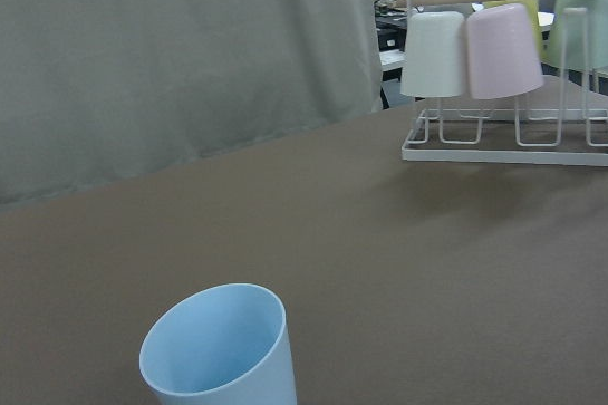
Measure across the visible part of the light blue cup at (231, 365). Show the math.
Real size ≈ 7.3 cm
Opposite edges: (143, 375), (290, 359)
Apparent size = √((290 - 143)² + (375 - 359)²) = 148 px
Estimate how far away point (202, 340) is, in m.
0.308
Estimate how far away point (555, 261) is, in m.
0.396
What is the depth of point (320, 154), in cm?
67.7
